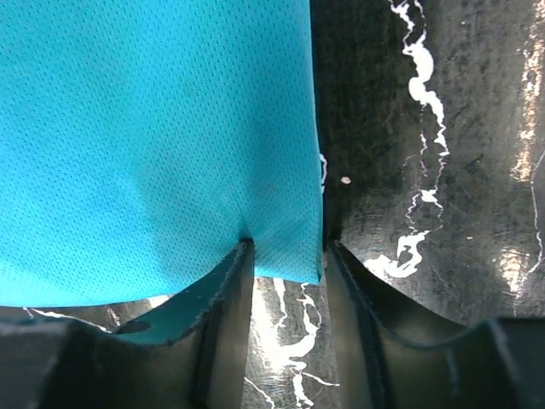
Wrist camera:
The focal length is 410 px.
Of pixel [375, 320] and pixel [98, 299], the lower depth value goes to pixel [375, 320].
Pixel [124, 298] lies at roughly 0.157 m from the camera.
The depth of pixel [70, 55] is 0.111 m.
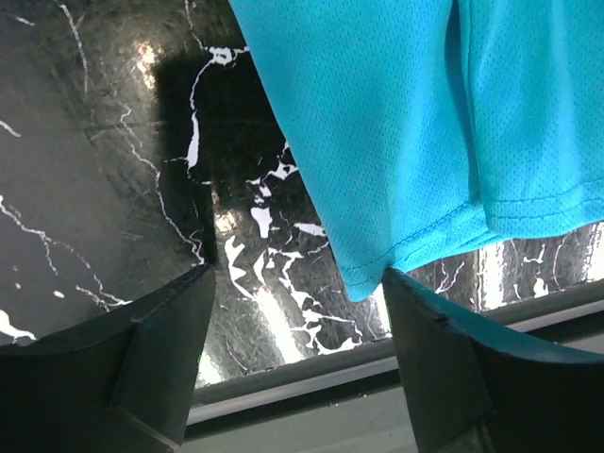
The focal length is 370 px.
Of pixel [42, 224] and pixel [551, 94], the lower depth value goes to pixel [551, 94].
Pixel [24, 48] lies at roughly 0.106 m from the camera.
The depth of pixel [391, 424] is 0.231 m.
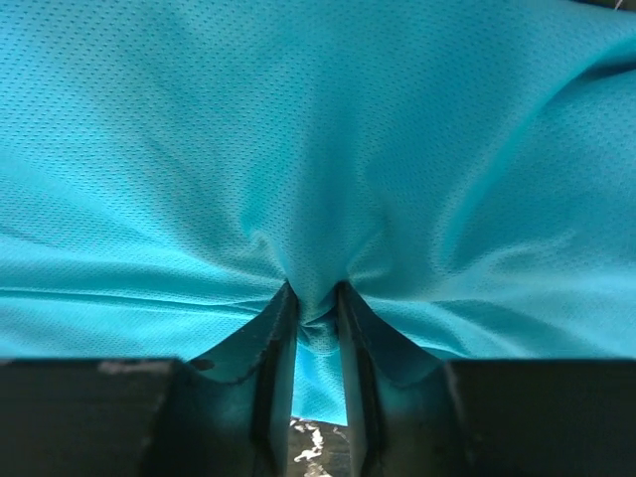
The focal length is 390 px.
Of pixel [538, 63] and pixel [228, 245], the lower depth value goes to pixel [538, 63].
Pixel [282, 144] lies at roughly 0.110 m from the camera.
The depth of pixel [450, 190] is 0.111 m.
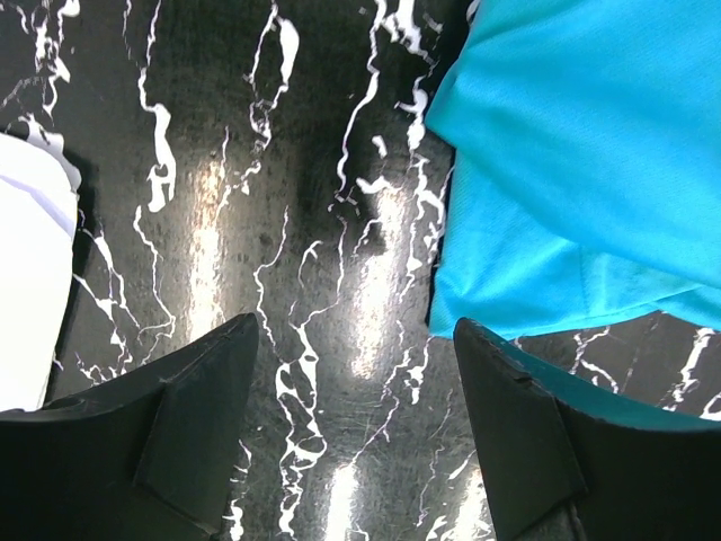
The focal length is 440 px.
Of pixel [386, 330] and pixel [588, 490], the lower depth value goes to pixel [588, 490].
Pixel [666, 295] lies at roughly 0.244 m from the camera.
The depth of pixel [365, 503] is 0.297 m.
